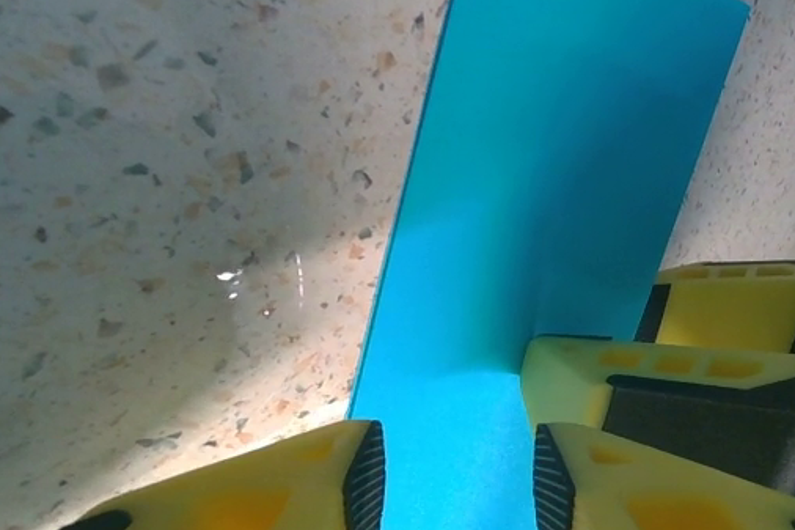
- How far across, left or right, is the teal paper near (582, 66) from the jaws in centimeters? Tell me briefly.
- Roughly 2.6 cm right for the teal paper.
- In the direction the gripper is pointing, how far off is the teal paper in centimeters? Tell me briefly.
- I'd say 6.8 cm.
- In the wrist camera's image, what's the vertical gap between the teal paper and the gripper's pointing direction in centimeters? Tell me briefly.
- 4.3 cm up in the wrist view.
